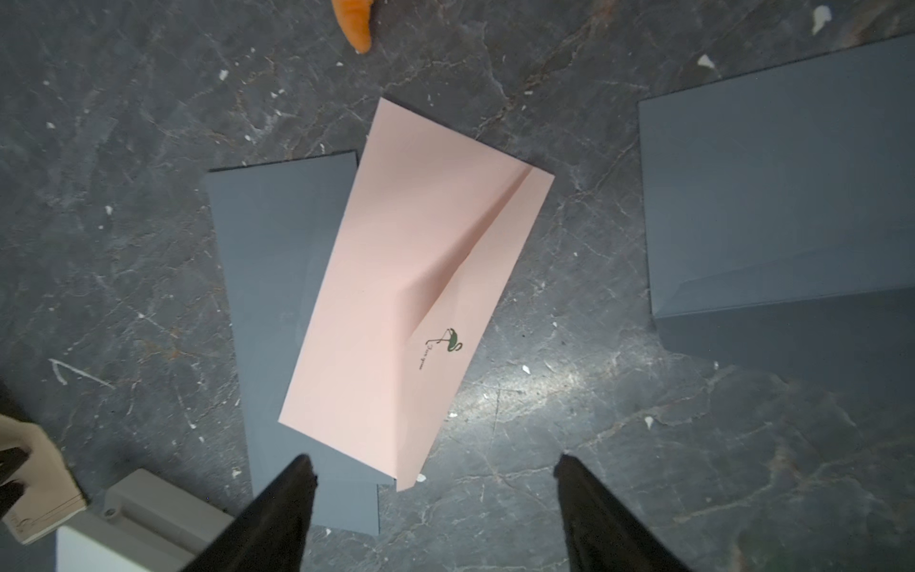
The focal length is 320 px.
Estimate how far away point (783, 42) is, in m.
0.154
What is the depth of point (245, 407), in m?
0.252
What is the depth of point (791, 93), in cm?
15.6
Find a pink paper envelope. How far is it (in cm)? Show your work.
Location: (443, 207)
Endpoints: (329, 445), (467, 137)
Size in pixels = sqrt((467 - 329)^2 + (445 - 137)^2) = 338 px
True size ≈ 22.2 cm
Distance = focal length * true size / size in pixels = 320 * 22.2 / 338 = 21.0 cm
